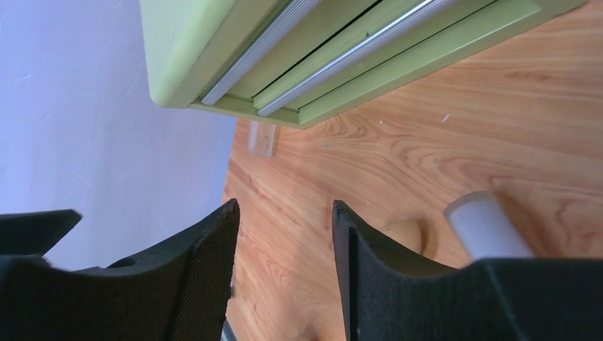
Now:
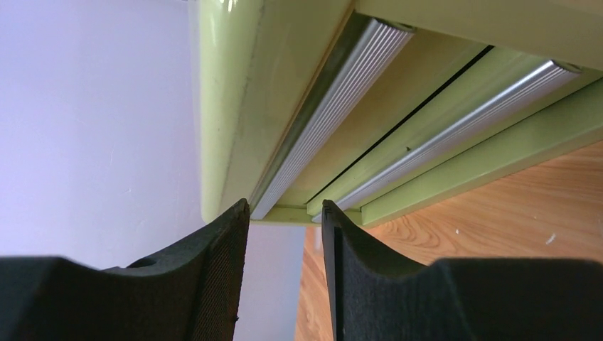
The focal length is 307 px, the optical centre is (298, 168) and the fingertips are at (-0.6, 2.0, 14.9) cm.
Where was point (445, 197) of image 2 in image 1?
[375, 95]
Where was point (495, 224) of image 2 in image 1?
[411, 113]
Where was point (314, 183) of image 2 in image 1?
[267, 76]
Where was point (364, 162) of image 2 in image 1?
[327, 47]
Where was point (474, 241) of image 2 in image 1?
[393, 127]
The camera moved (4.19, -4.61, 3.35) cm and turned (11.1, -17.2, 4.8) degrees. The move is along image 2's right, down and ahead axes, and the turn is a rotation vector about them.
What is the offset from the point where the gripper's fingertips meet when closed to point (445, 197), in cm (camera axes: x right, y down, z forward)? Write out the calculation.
Same point in image 1: (375, 95)
Lens distortion: small
With the camera's turn undone = (375, 95) rotated by (-11.1, 17.2, -4.8) degrees = (475, 140)
Shift in y = 140 − 197 = -57 px
Pixels from centre = 140 − 168 = -28 px
Depth = (focal length × move down − pixels from centre × move ahead) / shift = (307 × (-4.61) − (-28) × 3.35) / (-57) = (-1415.27 − (-93.8)) / (-57) = -1321.47 / (-57) = 23.2 cm
Right of the camera = (x − centre x) × depth / focal length = (445 − 298) × 23.2 / 307 = 11.1 cm
Down from the camera = (y − centre y) × depth / focal length = (197 − 168) × 23.2 / 307 = 2.2 cm
From the fingertips = (right, down, depth) − fingertips = (11.1, 2.2, 23.2) − (-0.6, 2.0, 14.9) = (11.7, 0.2, 8.3) cm
Is that point where the fingertips would close? no
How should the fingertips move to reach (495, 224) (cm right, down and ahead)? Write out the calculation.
Same point in image 1: (411, 113)
Lens distortion: small
With the camera's turn undone = (411, 113) rotated by (-11.1, 17.2, -4.8) degrees = (525, 154)
Shift in y = 154 − 224 = -70 px
Pixels from centre = 154 − 168 = -14 px
Depth = (focal length × move down − pixels from centre × move ahead) / shift = (307 × (-4.61) − (-14) × 3.35) / (-70) = (-1415.27 − (-46.9)) / (-70) = -1368.37 / (-70) = 19.5 cm
Right of the camera ≈ 12.7 cm
Down from the camera ≈ 3.6 cm
From the fingertips = (right, down, depth) − fingertips = (12.7, 3.6, 19.5) − (-0.6, 2.0, 14.9) = (13.3, 1.6, 4.6) cm
Is that point where the fingertips would close? no
